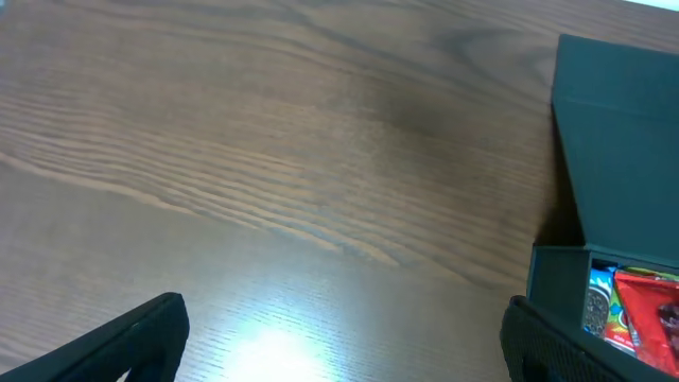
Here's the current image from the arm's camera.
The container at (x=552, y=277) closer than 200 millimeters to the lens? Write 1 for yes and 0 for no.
0
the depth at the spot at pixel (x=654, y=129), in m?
The spot at pixel (x=654, y=129) appears at a camera distance of 0.359 meters.
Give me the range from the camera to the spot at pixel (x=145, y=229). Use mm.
From the lens, the spot at pixel (x=145, y=229) is about 361 millimeters away.
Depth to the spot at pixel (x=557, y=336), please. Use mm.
The spot at pixel (x=557, y=336) is at a depth of 71 millimeters.
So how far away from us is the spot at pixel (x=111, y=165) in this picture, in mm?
In camera coordinates, the spot at pixel (x=111, y=165) has a depth of 371 millimeters.
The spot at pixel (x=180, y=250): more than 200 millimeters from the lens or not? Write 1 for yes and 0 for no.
1
